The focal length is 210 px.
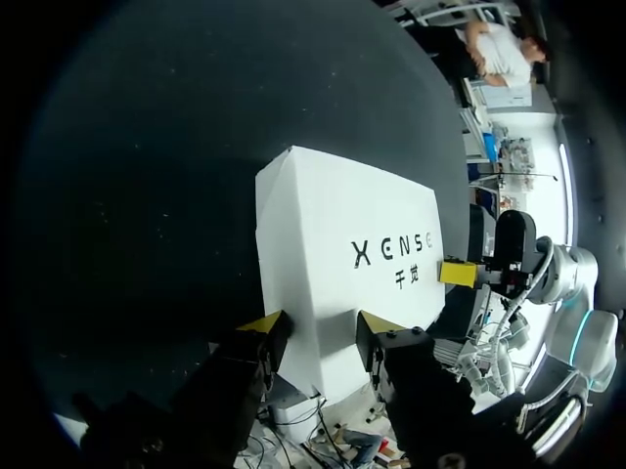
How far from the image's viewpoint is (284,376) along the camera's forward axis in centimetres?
12.8

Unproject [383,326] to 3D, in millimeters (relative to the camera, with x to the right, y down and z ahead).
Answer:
(31, 43, 94)

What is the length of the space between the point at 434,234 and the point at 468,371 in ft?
5.561

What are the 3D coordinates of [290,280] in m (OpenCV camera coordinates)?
(-0.017, 0.021, 0.110)

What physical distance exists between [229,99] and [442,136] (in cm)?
42.5

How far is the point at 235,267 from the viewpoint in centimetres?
12.1

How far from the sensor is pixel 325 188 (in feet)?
0.362

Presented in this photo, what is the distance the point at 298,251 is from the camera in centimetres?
10.3

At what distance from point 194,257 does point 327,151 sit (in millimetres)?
128

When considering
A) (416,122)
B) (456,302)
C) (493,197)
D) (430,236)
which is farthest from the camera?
(493,197)

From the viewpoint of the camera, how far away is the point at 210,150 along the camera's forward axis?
0.104 m

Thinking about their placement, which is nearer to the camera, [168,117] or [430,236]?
[168,117]

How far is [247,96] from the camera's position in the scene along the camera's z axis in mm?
112

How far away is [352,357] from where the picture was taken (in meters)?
0.119

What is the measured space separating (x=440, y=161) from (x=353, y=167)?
1.018 feet

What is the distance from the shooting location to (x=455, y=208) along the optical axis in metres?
0.399

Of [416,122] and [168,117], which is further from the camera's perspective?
[416,122]
